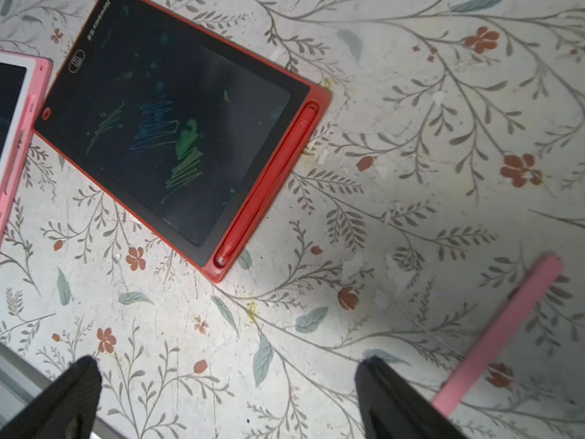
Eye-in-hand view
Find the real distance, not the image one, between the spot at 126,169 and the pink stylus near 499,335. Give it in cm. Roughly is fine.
I get 26cm.
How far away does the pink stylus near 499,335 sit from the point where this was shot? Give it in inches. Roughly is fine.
The pink stylus near 499,335 sits about 7in away.
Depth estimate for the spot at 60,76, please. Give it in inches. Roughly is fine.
That's 9in.
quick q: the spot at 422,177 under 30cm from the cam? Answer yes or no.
yes
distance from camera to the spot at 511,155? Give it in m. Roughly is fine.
Its depth is about 0.19m.
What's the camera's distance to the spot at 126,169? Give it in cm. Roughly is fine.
I'd estimate 21cm.
